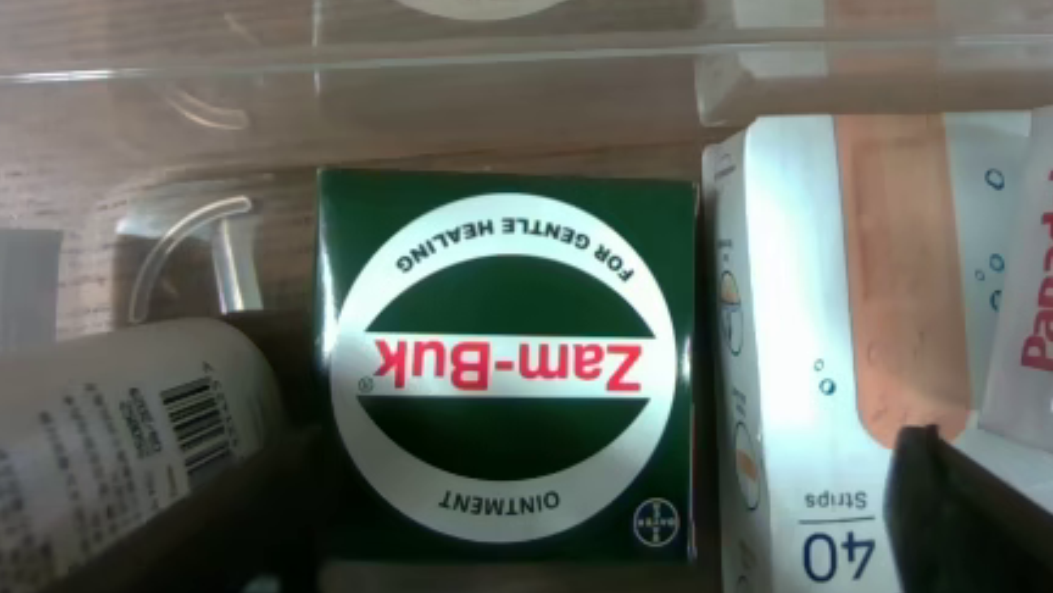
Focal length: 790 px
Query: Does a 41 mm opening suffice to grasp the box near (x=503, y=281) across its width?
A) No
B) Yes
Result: A
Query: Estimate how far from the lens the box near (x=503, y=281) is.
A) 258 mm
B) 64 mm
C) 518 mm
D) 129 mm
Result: D
